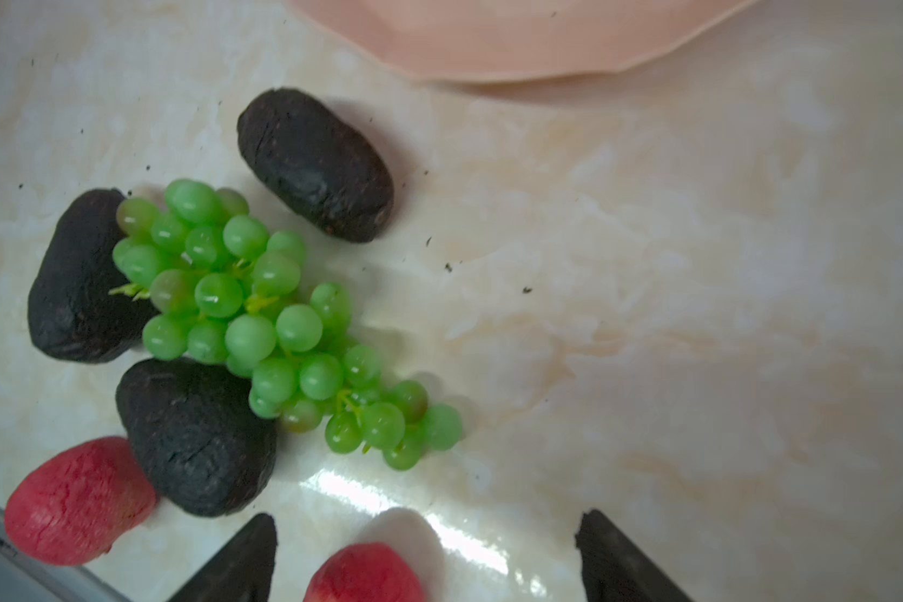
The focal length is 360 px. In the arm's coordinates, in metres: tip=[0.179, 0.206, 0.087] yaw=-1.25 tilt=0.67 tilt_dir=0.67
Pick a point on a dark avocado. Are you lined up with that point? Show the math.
Dark avocado: pixel (306, 154)
Spot straight below the gripper: (464, 465)
Offset right in the picture ≈ -0.061 m
Offset up in the picture ≈ 0.130 m
Picture right, in the arm's axes = (cos(yaw), sin(yaw)) = (cos(-1.25), sin(-1.25)) = (0.315, -0.949)
Picture up, in the arm's axes = (-sin(yaw), cos(yaw)) = (0.949, 0.315)
Move = offset right × picture right + offset up × picture up = -0.061 × (0.315, -0.949) + 0.130 × (0.949, 0.315) = (0.104, 0.099) m
Goal = tip + move = (0.179, 0.206) + (0.104, 0.099) = (0.283, 0.305) m
Length of the move = √(0.104² + 0.099²) = 0.144 m
Lined up (within 0.02 m)? 0.144 ≥ 0.02, so no
